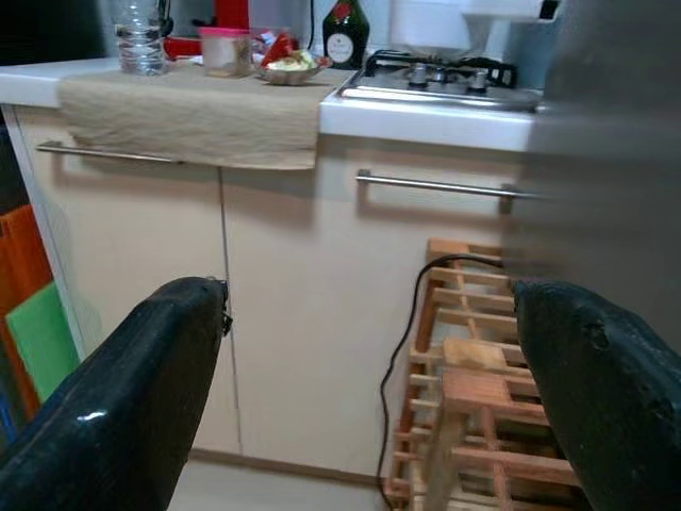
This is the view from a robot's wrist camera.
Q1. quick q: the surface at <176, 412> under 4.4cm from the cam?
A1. No

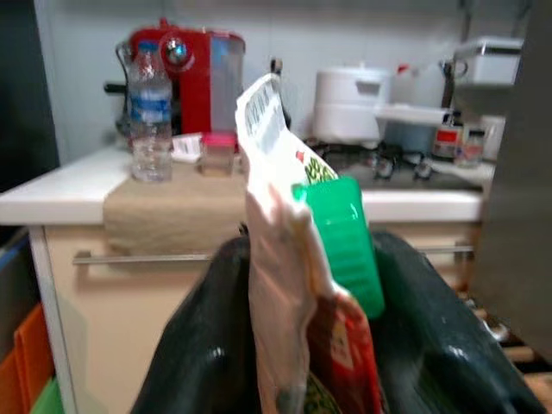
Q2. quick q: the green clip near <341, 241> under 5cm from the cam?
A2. No

